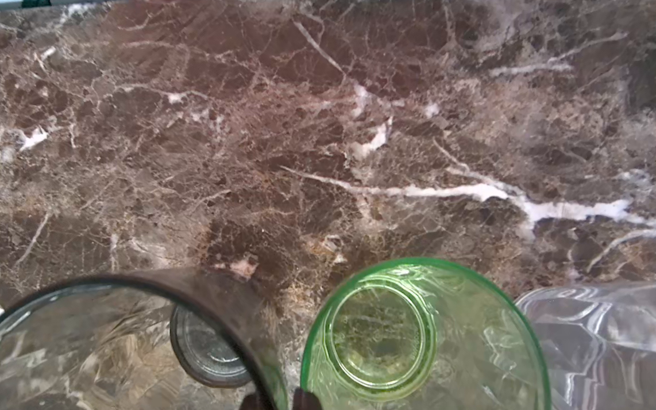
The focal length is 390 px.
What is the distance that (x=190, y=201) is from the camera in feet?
0.76

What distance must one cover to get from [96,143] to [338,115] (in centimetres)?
15.5

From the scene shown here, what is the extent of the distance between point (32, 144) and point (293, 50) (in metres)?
0.18

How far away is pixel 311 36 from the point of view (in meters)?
0.25

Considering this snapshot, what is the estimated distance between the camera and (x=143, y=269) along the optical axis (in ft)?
0.73

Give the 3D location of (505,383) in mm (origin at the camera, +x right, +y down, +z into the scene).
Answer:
(65, 63, 159)

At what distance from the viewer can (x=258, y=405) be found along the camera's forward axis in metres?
0.08

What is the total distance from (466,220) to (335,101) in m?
0.10

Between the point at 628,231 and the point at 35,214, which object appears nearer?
the point at 35,214

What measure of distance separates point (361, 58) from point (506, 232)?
129mm

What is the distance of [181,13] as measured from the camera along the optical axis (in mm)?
242

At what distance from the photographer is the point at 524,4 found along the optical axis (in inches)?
10.06

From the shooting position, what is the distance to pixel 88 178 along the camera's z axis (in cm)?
22.7

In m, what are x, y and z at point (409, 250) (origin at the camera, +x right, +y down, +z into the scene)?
(0.045, 0.025, 0.235)

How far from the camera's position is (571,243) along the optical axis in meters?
0.24

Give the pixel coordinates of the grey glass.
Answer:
[97,404]
